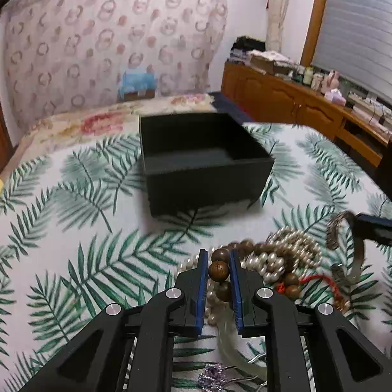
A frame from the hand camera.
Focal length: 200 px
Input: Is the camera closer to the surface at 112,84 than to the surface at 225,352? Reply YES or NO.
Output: NO
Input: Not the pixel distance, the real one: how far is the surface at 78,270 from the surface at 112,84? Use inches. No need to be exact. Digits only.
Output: 80
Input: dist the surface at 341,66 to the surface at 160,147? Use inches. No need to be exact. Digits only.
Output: 74
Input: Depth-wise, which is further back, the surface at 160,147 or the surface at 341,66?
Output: surface at 341,66
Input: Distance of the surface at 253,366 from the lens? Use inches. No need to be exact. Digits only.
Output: 4
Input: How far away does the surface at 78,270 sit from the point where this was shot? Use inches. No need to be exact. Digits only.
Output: 6
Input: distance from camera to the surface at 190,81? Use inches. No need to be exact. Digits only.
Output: 74
